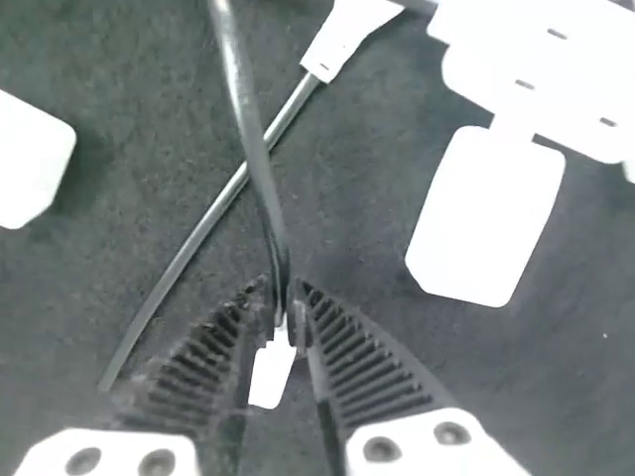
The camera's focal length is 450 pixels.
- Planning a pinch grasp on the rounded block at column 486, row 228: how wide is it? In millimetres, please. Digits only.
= 41
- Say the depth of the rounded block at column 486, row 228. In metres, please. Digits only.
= 0.145
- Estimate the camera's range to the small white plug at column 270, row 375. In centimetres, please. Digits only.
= 16.9
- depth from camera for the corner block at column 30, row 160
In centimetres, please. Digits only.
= 13.1
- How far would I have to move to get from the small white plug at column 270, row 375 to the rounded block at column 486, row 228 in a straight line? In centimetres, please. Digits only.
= 9.3
